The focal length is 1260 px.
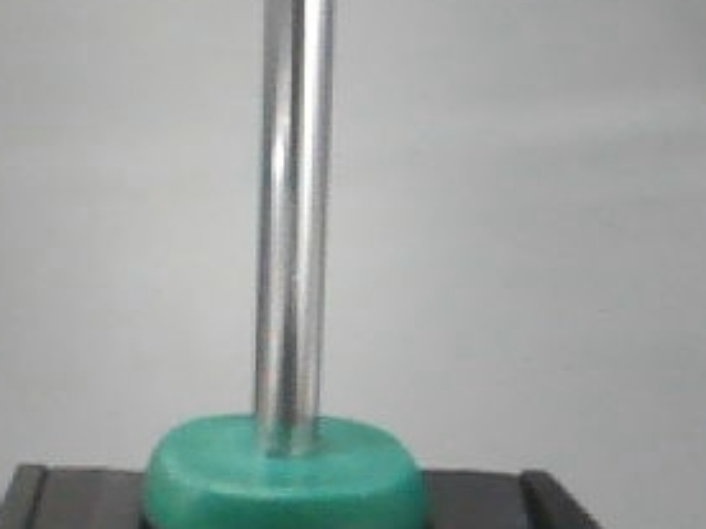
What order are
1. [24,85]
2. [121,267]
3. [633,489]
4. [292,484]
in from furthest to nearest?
[24,85] > [121,267] > [633,489] > [292,484]

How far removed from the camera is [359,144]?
1803 millimetres

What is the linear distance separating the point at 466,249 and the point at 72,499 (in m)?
1.56

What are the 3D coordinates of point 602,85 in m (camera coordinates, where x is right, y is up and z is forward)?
(0.373, 0.270, 1.908)

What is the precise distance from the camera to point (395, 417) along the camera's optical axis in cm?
146.7

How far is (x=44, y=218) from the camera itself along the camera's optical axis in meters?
1.69

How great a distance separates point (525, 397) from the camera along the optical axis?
58.79 inches

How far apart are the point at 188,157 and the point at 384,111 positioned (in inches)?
11.92

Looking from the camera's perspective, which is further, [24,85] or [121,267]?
[24,85]

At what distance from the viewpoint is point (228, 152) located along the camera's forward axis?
1.78 m

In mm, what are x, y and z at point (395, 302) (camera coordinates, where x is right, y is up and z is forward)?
(53, -48, 1591)

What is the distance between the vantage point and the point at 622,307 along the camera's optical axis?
159.5 centimetres

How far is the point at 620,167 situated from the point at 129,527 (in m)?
1.73

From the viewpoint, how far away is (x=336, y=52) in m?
1.89

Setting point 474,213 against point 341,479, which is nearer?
point 341,479

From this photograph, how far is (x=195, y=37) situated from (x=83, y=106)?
231 mm

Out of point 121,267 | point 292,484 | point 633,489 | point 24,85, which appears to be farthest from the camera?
point 24,85

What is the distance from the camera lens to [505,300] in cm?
160.0

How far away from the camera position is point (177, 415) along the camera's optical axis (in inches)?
57.50

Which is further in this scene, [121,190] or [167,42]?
[167,42]

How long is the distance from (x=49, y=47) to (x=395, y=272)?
716 millimetres

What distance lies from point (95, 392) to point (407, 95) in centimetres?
68.8

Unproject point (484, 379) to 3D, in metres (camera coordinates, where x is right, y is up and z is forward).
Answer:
(0.156, -0.136, 1.512)
